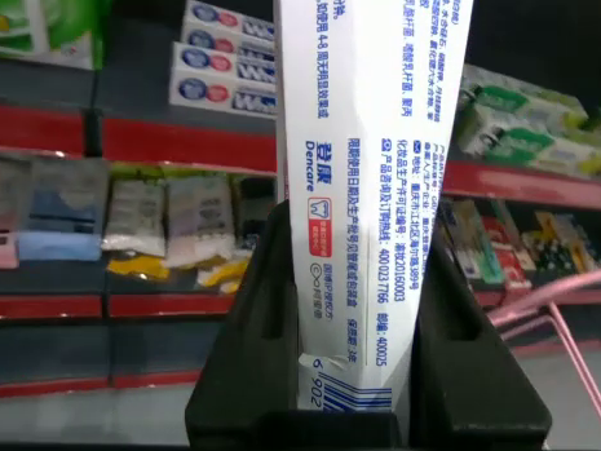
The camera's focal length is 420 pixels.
**Question:** Say whether the surface at (x=591, y=322) sits closer to the lens than the surface at (x=80, y=39) does. Write 1 for yes and 0 for no.
**Answer:** 0

**Question:** Checking: how far is the surface at (x=176, y=335) from my camera right now? Roughly is fine. Answer in a sentence.
**Answer:** It's roughly 1.10 m from the lens.

**Question:** What's the spatial distance between the surface at (x=111, y=394) and the surface at (x=525, y=158)? Roughly is fine. Answer in a sentence.
**Answer:** The distance is about 1.08 m.

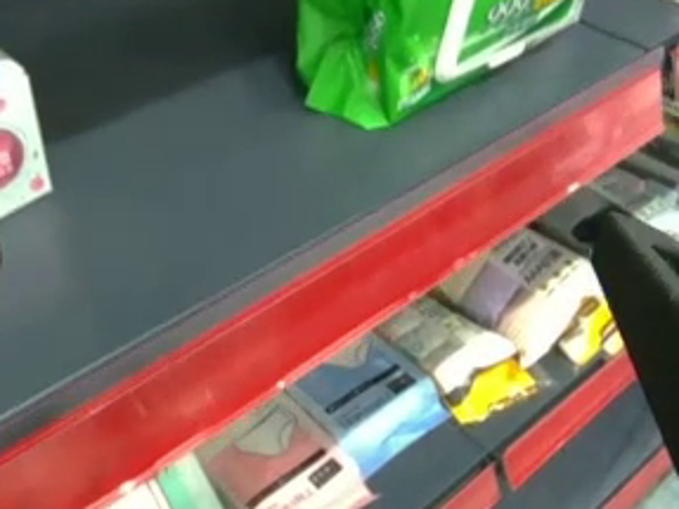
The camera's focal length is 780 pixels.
**Question:** Say whether the shelf near (x=197, y=143) sits closer to the lens than the surface at (x=538, y=69) does. Write 1 for yes and 0 for no.
**Answer:** 1

**Question:** Checking: how far is the surface at (x=516, y=472) from my camera right now? Roughly is fine. Answer in a sentence.
**Answer:** It's roughly 0.78 m from the lens.

**Question:** What's the spatial distance between the shelf near (x=197, y=143) and the surface at (x=516, y=472)? Roughly is fine. Answer in a sentence.
**Answer:** The distance is about 0.54 m.

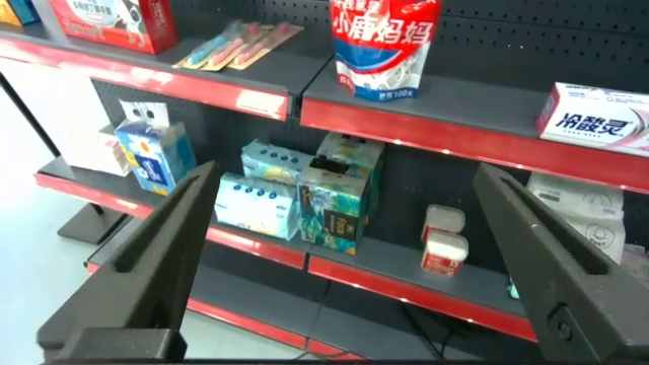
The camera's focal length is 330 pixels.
**Question:** Say whether the teal box near (x=340, y=193) sits closer to the lens than the surface at (x=373, y=61) does. Write 1 for yes and 0 for no.
**Answer:** 0

**Question:** Checking: how far is the surface at (x=349, y=238) from my camera right now? Roughly is fine. Answer in a sentence.
**Answer:** It's roughly 0.74 m from the lens.

**Question:** What's the spatial distance between the teal box near (x=340, y=193) and the surface at (x=192, y=118)? Roughly is fine. Answer in a sentence.
**Answer:** The distance is about 0.58 m.

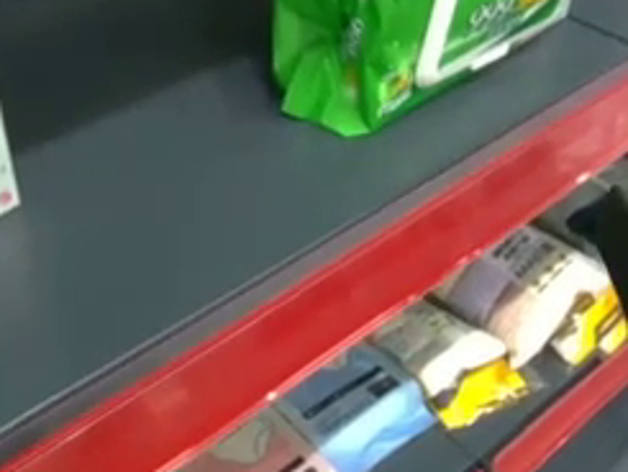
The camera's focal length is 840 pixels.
**Question:** Say whether the surface at (x=378, y=301) sits closer to the lens than the surface at (x=352, y=445) does. Write 1 for yes and 0 for no.
**Answer:** 1

**Question:** Checking: how far is the surface at (x=242, y=411) from my camera right now? Roughly is fine. Answer in a sentence.
**Answer:** It's roughly 0.33 m from the lens.

**Question:** What's the spatial distance between the surface at (x=242, y=411) and the surface at (x=588, y=463)? Roughly is fine. Answer in a sentence.
**Answer:** The distance is about 1.03 m.

